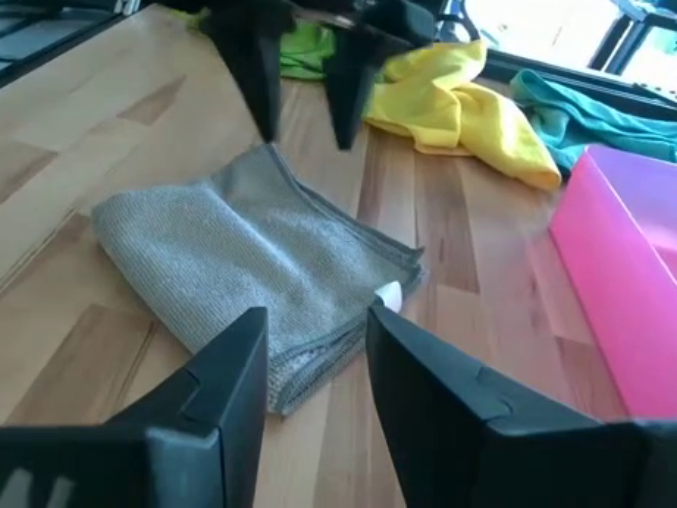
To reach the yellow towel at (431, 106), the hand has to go right.
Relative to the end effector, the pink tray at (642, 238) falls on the right.
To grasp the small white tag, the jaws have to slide right.
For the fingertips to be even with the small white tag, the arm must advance 6.0 in.
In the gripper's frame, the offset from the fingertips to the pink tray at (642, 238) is 7.9 in to the right, 1.4 in down and 6.3 in forward.
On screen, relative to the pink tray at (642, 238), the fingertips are lower.
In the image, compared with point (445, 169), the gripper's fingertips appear lower.
